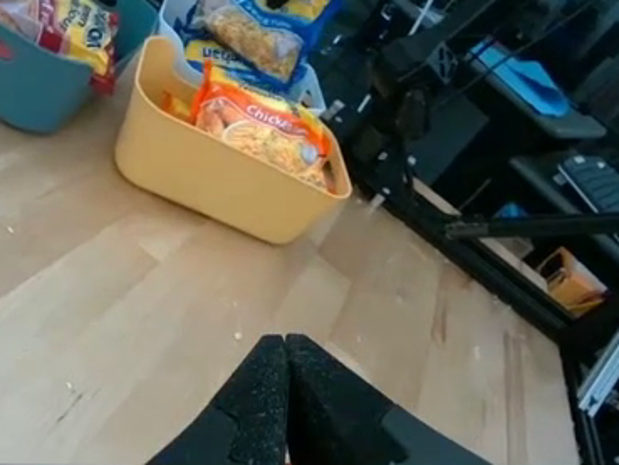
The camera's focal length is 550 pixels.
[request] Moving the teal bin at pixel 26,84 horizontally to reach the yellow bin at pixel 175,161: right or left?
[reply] right
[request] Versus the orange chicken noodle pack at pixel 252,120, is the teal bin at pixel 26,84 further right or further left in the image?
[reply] left
